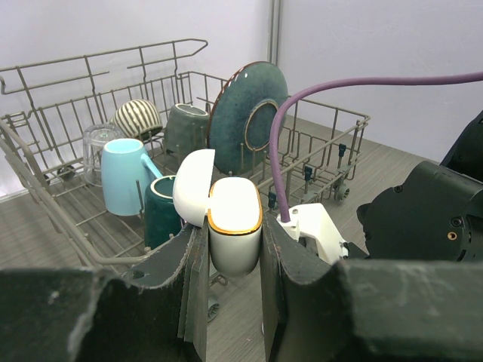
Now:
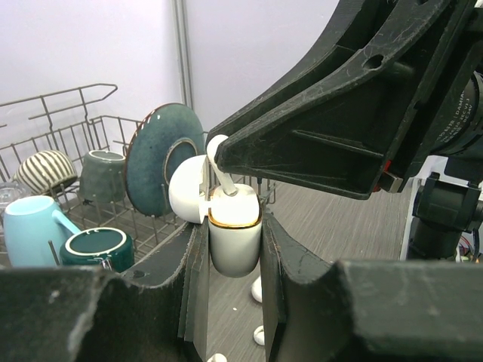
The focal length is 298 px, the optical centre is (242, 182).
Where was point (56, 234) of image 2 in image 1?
[142, 176]
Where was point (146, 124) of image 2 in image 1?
[234, 81]
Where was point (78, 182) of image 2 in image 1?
[162, 133]
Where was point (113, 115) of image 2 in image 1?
[200, 72]
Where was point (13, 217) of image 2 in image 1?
[110, 155]
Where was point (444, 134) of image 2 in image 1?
out of view
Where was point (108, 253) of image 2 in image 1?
hidden
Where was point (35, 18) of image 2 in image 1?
out of view
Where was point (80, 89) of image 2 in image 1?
[173, 43]
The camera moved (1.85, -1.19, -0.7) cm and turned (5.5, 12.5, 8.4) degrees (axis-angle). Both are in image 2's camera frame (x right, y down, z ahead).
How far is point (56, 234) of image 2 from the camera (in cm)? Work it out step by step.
Same point in image 1: (142, 176)
Lens distortion: small
Corrected for the turn = (142, 176) rotated by (-5.5, -12.5, -8.4) degrees = (64, 227)
Disparity in x = 64 - 56 = 8 px, too small to triangulate
Depth by eye ~ 40.8 cm
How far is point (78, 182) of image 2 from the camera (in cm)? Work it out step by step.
Same point in image 1: (162, 133)
Lens distortion: small
Corrected for the turn = (162, 133) rotated by (-5.5, -12.5, -8.4) degrees = (83, 177)
Disparity in x = 83 - 78 = 5 px, too small to triangulate
Depth by eye ~ 61.8 cm
